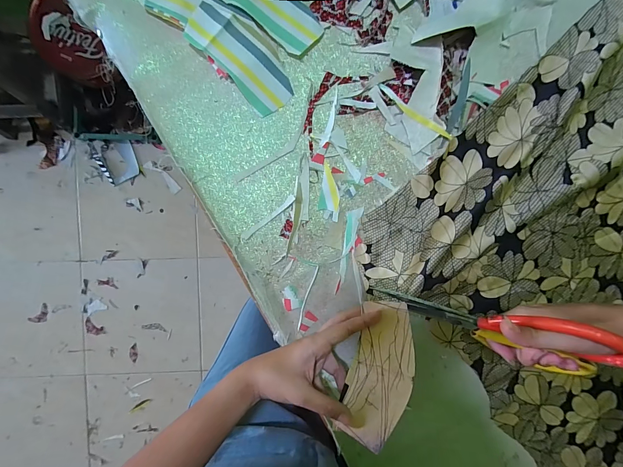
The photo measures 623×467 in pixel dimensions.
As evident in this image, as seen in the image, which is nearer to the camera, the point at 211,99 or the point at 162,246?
the point at 211,99

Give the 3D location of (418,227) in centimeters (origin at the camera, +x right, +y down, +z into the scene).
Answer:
(12.4, -0.7, 36.7)

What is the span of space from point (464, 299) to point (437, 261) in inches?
3.25

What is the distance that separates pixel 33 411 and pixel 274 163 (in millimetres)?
1363

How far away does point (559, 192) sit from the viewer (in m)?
0.350

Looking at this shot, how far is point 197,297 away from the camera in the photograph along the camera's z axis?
1.106 m

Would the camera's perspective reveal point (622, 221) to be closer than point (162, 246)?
Yes

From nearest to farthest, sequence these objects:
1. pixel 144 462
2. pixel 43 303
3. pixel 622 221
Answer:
pixel 144 462
pixel 622 221
pixel 43 303

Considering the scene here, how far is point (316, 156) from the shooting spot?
0.363 m

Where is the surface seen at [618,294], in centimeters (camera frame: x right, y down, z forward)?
(36.9, 7.3, 38.8)

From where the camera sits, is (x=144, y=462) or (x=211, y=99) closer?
(x=144, y=462)

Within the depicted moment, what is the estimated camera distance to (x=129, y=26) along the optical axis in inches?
13.64

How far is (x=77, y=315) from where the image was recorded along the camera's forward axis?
1.087 metres

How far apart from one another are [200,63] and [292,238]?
226 mm

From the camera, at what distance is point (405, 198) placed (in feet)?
1.215

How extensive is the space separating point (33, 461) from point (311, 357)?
4.768 ft

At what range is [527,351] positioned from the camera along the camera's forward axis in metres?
0.306

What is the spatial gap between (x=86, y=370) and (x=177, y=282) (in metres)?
0.436

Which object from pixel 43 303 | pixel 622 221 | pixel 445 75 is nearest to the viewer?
pixel 445 75

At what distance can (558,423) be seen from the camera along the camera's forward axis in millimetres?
391

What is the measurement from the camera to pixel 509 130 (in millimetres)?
366

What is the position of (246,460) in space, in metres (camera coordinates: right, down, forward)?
(-0.070, 0.243, 0.336)

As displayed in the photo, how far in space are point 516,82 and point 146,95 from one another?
1.394 feet
